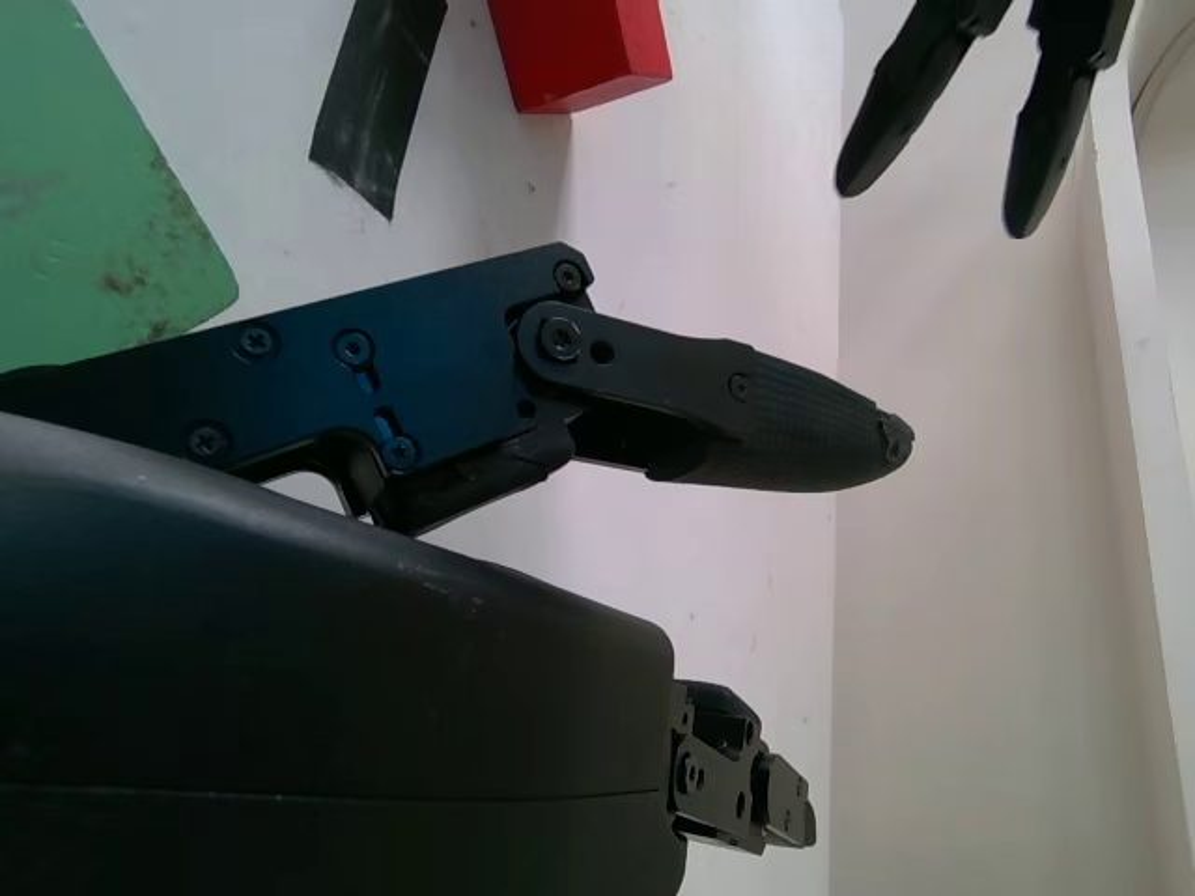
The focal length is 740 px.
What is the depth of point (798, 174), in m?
0.604
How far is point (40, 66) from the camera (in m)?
0.091
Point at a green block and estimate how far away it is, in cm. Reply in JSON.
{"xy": [94, 185], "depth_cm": 9.5}
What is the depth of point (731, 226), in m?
0.455
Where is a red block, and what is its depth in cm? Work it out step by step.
Location: (574, 47)
Endpoints: (503, 56), (669, 56)
Size in the image = 669 - 503 = 166 px
Physical size: about 5.8 cm
Depth = focal length * physical size / size in the image = 740 * 5.8 / 166 = 25.9 cm
